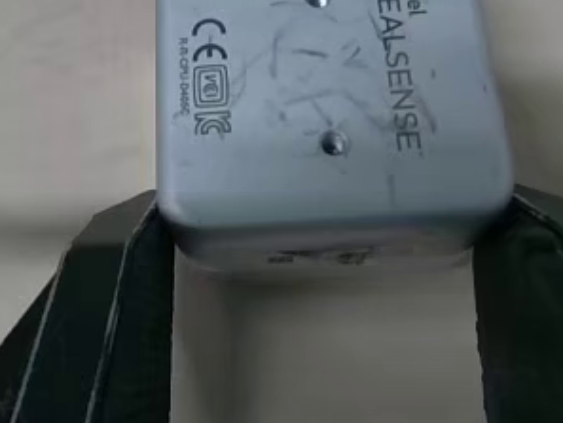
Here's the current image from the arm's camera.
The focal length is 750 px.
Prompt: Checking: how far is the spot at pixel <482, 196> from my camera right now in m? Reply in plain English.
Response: The depth at the spot at pixel <482, 196> is 0.080 meters.

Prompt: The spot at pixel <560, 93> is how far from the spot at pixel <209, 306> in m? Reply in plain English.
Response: A string stretched from the spot at pixel <209, 306> to the spot at pixel <560, 93> would measure 0.060 meters.

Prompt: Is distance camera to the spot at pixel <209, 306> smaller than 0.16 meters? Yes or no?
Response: yes

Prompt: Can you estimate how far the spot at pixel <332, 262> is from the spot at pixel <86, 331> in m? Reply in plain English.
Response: The Euclidean distance from the spot at pixel <86, 331> to the spot at pixel <332, 262> measures 0.034 meters.

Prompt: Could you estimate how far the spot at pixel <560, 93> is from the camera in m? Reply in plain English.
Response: Relative to the camera, the spot at pixel <560, 93> sits at a depth of 0.111 meters.

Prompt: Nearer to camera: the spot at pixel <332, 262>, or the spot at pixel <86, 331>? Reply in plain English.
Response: Looking at the spot at pixel <332, 262> and the spot at pixel <86, 331>, what sits nearer the lens is the spot at pixel <86, 331>.

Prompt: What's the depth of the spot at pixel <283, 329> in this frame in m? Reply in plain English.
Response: From the lens, the spot at pixel <283, 329> is about 0.096 meters away.

